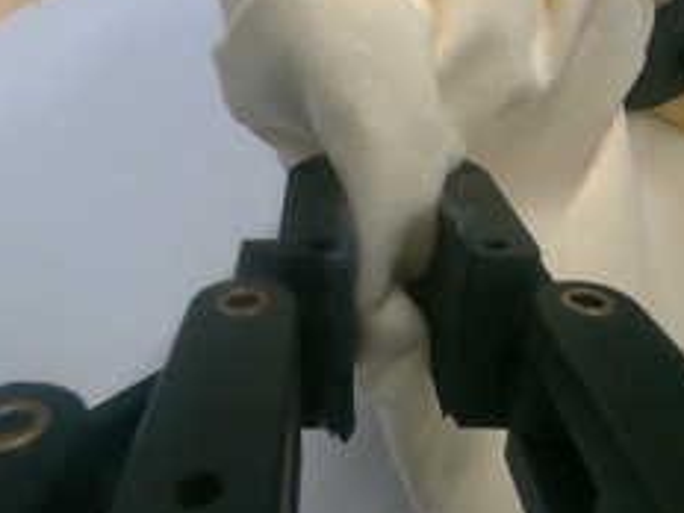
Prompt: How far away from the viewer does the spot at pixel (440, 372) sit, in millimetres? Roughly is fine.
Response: 95 mm

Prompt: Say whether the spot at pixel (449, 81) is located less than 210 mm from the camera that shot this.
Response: Yes

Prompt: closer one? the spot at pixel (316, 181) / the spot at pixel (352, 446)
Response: The spot at pixel (316, 181)

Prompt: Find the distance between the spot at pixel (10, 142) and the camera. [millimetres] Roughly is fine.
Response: 202 mm

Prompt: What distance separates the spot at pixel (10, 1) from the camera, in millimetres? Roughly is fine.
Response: 251 mm

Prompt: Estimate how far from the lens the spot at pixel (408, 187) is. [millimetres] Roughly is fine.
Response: 97 mm

